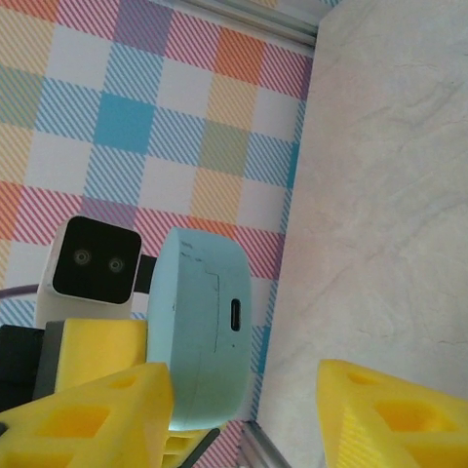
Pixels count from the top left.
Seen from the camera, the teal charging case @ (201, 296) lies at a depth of 10.1 centimeters.
